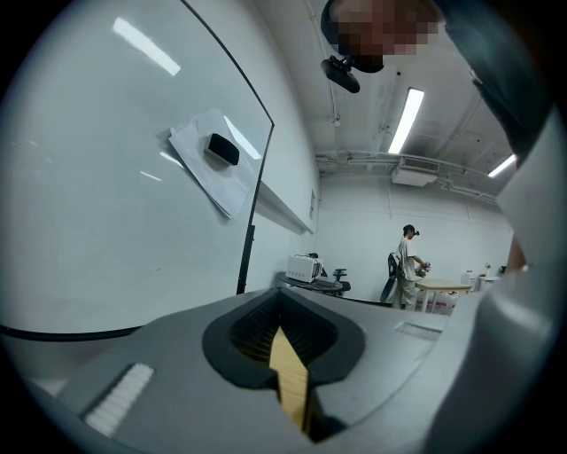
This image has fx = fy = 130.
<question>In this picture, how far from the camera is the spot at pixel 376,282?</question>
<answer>Approx. 2.49 metres</answer>
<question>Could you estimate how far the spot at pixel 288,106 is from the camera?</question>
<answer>Approx. 1.21 metres</answer>
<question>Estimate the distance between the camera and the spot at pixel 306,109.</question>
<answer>Approx. 1.69 metres</answer>
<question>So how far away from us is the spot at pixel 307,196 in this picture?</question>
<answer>Approx. 2.21 metres</answer>
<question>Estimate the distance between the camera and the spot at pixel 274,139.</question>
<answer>Approx. 0.99 metres</answer>
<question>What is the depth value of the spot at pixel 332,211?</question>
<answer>Approx. 3.13 metres</answer>
